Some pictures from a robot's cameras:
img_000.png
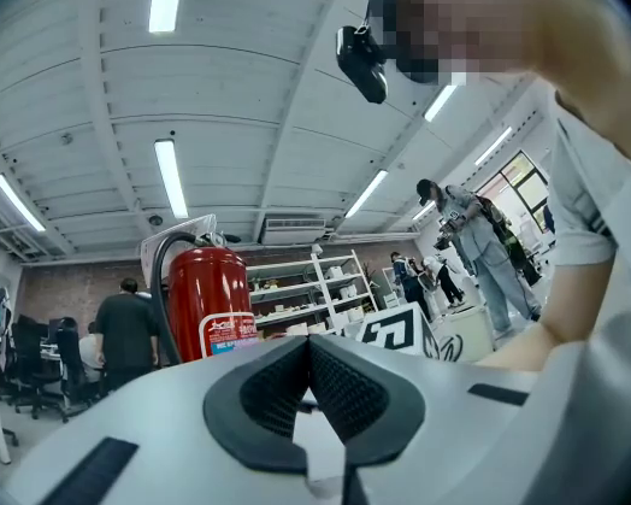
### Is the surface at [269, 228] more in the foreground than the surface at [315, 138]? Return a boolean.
false

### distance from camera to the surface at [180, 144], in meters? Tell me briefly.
1.75 m.

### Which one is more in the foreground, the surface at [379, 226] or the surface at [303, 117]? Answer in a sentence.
The surface at [303, 117] is closer.

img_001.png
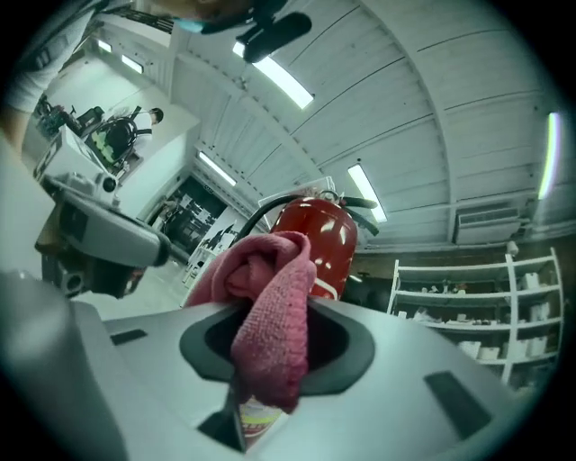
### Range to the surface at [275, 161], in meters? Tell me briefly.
Depth: 2.82 m.

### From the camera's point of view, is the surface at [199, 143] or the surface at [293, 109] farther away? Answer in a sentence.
The surface at [199, 143], it's more distant.

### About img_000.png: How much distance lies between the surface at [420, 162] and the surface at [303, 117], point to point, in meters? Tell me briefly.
~2.77 m

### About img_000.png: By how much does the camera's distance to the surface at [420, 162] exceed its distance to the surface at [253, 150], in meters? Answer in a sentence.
That's about 1.13 m.

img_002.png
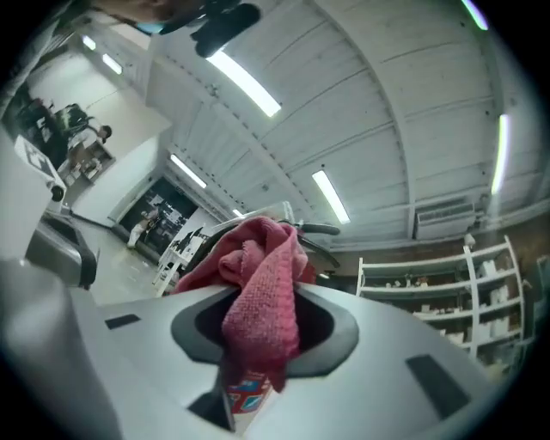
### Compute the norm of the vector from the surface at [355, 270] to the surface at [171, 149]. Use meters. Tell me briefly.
roughly 5.98 m

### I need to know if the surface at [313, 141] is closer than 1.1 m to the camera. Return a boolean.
false

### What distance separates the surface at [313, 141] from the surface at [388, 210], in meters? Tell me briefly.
approx 2.03 m

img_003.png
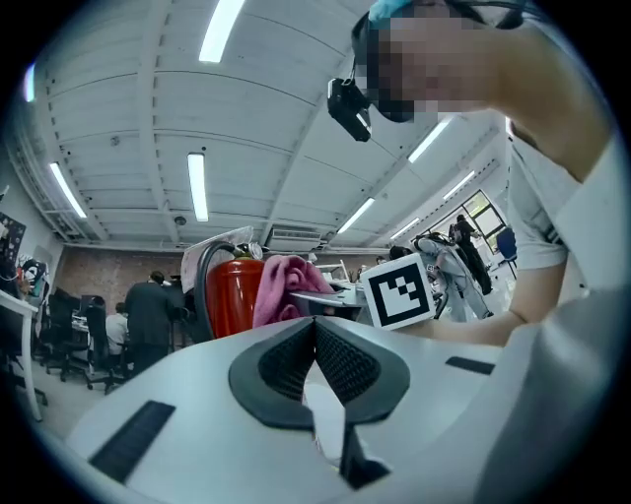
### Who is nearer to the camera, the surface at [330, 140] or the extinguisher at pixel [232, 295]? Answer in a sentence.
The extinguisher at pixel [232, 295] is nearer the lens.

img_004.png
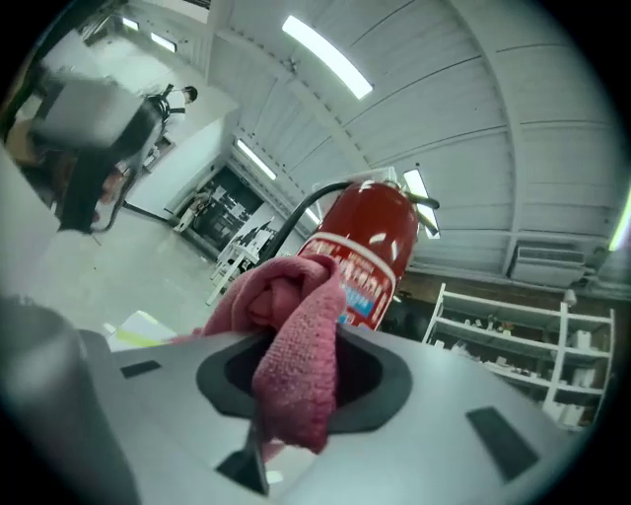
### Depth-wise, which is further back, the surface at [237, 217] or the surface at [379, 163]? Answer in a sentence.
The surface at [237, 217] is further.

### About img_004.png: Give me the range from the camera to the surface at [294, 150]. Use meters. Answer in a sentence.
It's roughly 2.85 m from the lens.

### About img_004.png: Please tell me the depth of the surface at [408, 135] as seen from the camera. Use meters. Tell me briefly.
Roughly 1.47 m from the viewpoint.

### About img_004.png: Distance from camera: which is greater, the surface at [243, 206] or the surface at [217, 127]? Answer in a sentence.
That's the surface at [243, 206].

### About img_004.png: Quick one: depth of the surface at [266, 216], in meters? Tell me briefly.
About 5.10 m.

